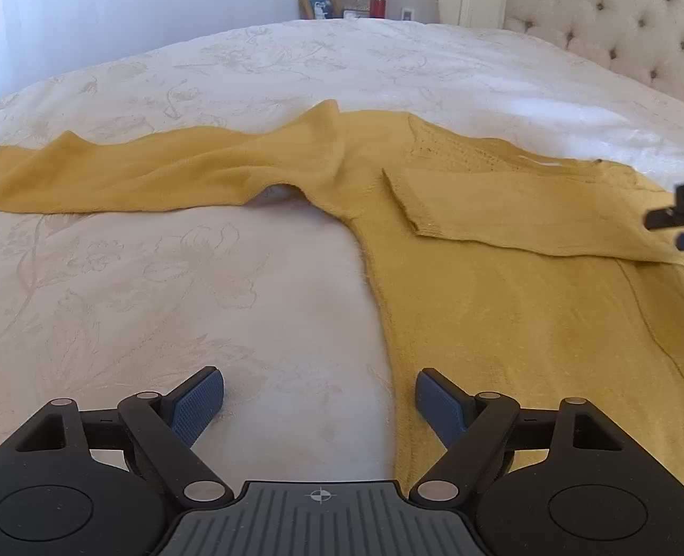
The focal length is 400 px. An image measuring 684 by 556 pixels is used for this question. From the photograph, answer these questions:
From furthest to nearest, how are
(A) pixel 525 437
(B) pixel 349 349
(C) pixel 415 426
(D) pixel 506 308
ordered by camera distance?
(D) pixel 506 308 → (B) pixel 349 349 → (C) pixel 415 426 → (A) pixel 525 437

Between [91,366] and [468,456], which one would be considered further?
[91,366]

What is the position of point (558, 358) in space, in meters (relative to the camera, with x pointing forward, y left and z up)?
(0.180, -0.112, -0.041)

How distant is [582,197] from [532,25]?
1185 mm

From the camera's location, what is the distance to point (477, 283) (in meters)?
0.216

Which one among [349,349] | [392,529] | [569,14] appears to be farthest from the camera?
[569,14]

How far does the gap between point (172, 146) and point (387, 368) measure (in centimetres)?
24.7

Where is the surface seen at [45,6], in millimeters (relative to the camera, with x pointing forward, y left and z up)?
(690, 843, 806)

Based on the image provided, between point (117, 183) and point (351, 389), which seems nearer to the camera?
point (351, 389)

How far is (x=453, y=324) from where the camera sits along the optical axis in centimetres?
19.1

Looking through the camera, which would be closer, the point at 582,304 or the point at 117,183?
the point at 582,304

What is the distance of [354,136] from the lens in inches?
12.74

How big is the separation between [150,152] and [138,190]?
5.7cm

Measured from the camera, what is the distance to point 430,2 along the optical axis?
1.321m

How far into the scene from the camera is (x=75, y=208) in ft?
0.753

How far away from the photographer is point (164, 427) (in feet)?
0.254

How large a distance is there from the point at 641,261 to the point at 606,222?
0.047 metres

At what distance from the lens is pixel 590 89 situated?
2.261 ft

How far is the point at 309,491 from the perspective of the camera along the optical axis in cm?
6.1

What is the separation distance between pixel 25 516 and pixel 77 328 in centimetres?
14.7

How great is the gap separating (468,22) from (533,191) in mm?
1311

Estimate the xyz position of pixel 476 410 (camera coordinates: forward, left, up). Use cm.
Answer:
(10.1, -3.8, -3.6)

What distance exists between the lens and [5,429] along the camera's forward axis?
4.64 inches
